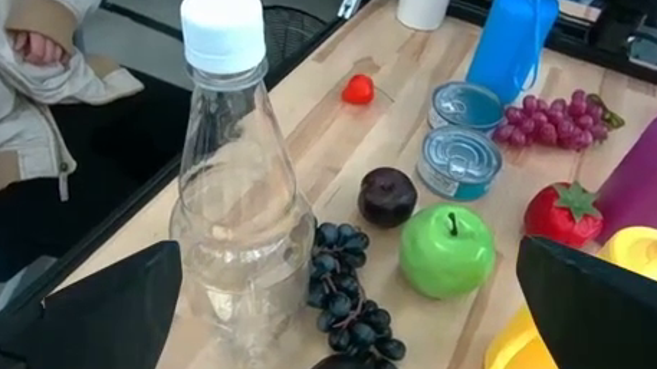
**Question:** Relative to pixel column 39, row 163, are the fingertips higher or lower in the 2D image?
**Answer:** lower

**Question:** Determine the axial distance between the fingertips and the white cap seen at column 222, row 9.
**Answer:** 85 mm

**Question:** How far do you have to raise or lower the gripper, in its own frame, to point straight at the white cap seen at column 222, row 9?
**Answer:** 56 mm up

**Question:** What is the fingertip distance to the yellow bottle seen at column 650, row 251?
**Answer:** 208 mm

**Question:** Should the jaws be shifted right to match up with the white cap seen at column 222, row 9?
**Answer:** no

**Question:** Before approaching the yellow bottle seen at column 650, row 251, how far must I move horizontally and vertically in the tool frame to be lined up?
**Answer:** 161 mm right / 61 mm down

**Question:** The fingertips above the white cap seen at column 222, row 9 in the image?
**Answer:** no

